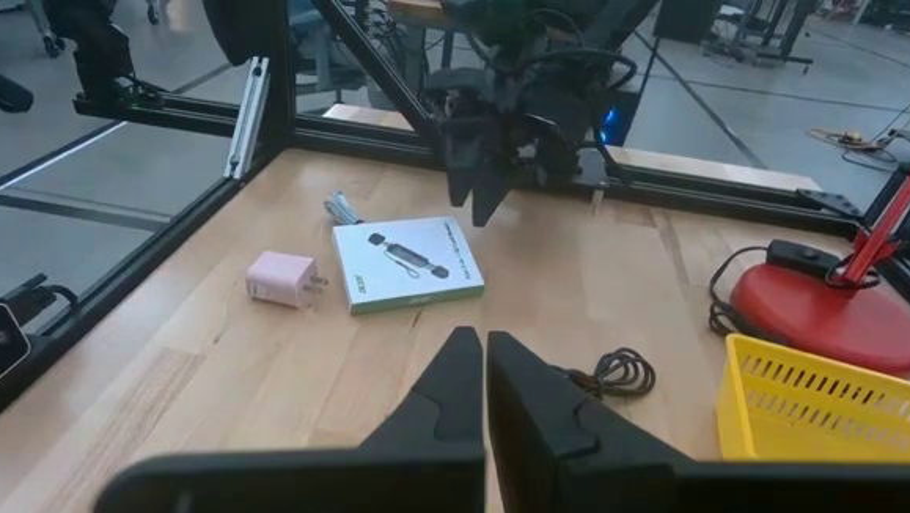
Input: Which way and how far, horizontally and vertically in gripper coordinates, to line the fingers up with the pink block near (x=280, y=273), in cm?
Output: left 14.1 centimeters, down 7.9 centimeters
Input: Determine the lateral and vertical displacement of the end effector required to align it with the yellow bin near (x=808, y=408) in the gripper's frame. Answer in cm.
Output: right 24.4 centimeters, down 15.2 centimeters
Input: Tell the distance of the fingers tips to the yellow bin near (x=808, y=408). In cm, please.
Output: approx. 35.4 centimeters
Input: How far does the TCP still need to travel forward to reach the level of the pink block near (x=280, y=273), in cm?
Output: approx. 28.5 centimeters
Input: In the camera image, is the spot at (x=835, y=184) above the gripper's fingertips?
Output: yes
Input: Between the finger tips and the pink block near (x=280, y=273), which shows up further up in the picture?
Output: the pink block near (x=280, y=273)
